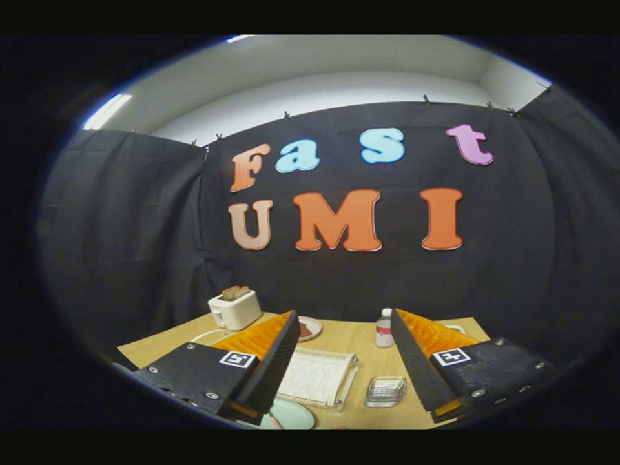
* **the patterned spoon at (370, 348) depth from viewpoint:** no patterned spoon in view
* **toaster visible:** yep
* **lidded tea bowl position in the image:** can't see any lidded tea bowl
* **bottle in frame:** yep
